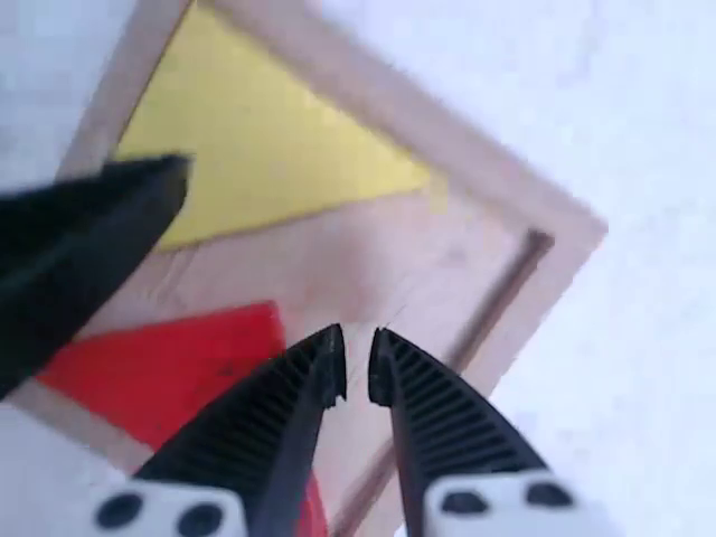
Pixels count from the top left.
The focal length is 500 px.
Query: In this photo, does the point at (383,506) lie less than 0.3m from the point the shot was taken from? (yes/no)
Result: Yes.
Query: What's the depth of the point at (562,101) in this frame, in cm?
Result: Around 12.6cm.
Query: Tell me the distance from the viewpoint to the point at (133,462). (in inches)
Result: 5.9in.
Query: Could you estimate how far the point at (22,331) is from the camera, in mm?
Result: Looks like 64mm.
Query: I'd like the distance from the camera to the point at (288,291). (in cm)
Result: 13.7cm from the camera.
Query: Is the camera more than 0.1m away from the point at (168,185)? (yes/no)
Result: No.
